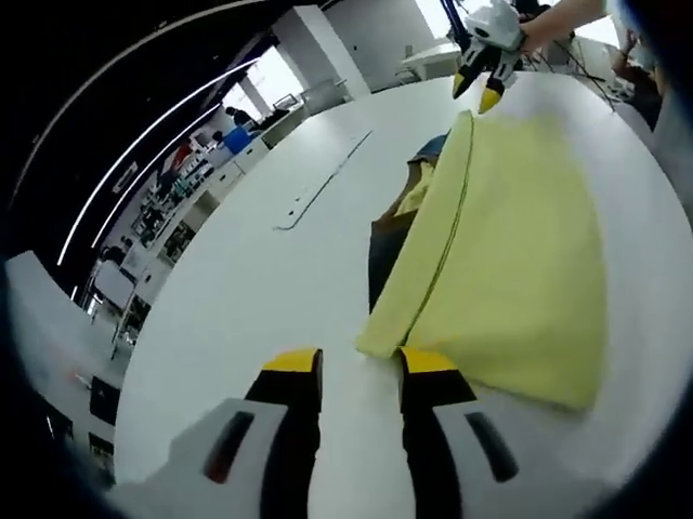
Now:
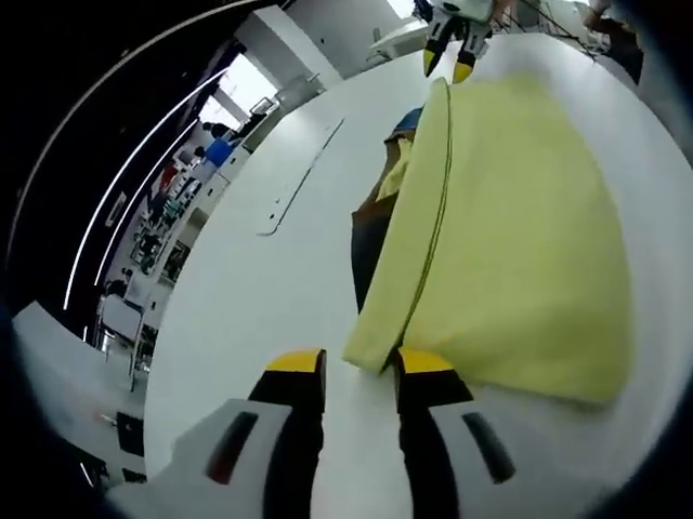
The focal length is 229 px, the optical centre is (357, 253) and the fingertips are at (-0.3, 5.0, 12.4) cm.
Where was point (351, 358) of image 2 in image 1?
[361, 349]
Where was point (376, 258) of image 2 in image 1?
[391, 265]
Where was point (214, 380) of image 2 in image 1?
[207, 363]
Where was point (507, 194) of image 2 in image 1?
[512, 226]
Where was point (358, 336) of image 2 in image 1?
[368, 332]
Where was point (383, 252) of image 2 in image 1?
[398, 261]
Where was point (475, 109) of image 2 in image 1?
[496, 146]
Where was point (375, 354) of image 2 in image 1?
[382, 348]
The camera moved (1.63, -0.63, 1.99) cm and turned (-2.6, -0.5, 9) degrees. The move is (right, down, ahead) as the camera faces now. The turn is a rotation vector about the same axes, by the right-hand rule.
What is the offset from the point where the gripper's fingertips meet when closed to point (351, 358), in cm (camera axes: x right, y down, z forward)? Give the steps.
Same point in image 1: (361, 349)
Lens distortion: too large to triangulate
Estimated depth: about 13.4 cm
Right of the camera: about -0.4 cm
Down from the camera: about 6.6 cm
From the fingertips = (right, down, depth) - fingertips = (-0.4, 6.6, 13.4) - (-0.3, 5.0, 12.4) = (-0.1, 1.6, 1.0) cm
Between the fingers? maybe
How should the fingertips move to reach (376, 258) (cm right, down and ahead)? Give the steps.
Same point in image 1: (391, 265)
Lens distortion: small
Without the rotation = (391, 265) rotated by (2.6, 0.5, -9) degrees = (394, 249)
Shift in x = 394 - 376 = 18 px
Pixels from centre = 394 - 357 = 37 px
Depth = (focal length * move right - pixels from centre * move ahead) / shift = (229 * 1.63 - 37 * 1.99) / 18 = (373.27 - 73.63) / 18 = 299.64 / 18 = 16.6 cm
Right of the camera = (x - centre x) * depth / focal length = (376 - 357) * 16.6 / 229 = 1.4 cm
Down from the camera = (y - centre y) * depth / focal length = (258 - 253) * 16.6 / 229 = 0.4 cm
From the fingertips = (right, down, depth) - fingertips = (1.4, 0.4, 16.6) - (-0.3, 5.0, 12.4) = (1.7, -4.6, 4.2) cm
Between the fingers? no
